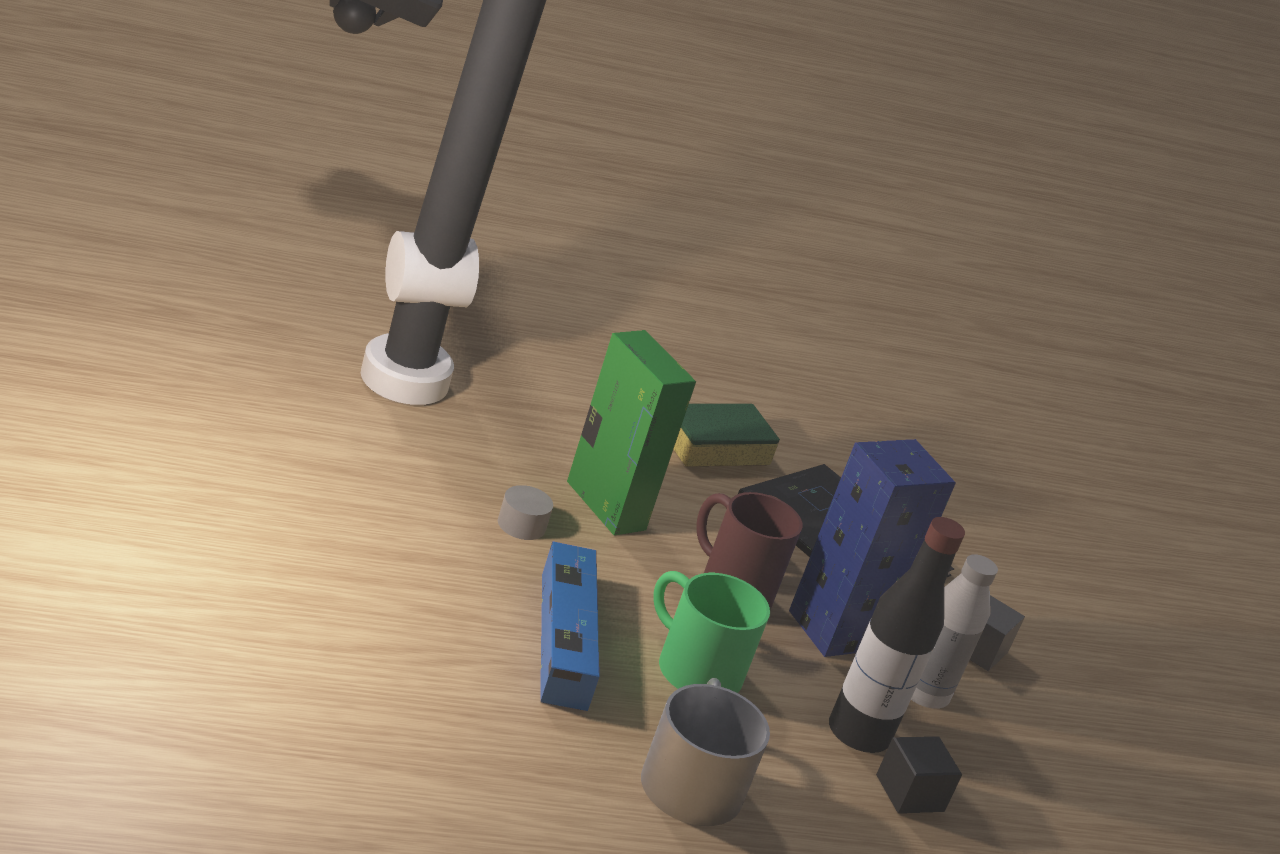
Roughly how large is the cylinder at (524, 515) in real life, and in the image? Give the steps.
True size: about 5.3 cm
Endpoints: (518, 538), (532, 487)
Apparent size = sqrt((532 - 518)^2 + (538 - 487)^2) = 53 px
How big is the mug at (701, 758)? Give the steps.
True size: about 11.8 cm
Endpoints: (677, 819), (730, 690)
Apparent size = sqrt((730 - 677)^2 + (819 - 690)^2) = 139 px
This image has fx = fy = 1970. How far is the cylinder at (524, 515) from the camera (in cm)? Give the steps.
Distance = focal length * true size / apparent size = 1970 * 5.3 / 53 = 197.0 cm
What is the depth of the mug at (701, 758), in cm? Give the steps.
Distance = focal length * true size / apparent size = 1970 * 11.8 / 139 = 167.2 cm
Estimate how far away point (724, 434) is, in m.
2.08
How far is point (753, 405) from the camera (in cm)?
215.2
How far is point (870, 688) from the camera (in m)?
1.72
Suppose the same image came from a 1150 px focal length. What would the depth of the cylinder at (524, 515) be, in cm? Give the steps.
Distance = focal length * true size / apparent size = 1150 * 5.3 / 53 = 115.0 cm
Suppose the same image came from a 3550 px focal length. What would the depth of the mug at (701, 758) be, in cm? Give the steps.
Distance = focal length * true size / apparent size = 3550 * 11.8 / 139 = 301.4 cm
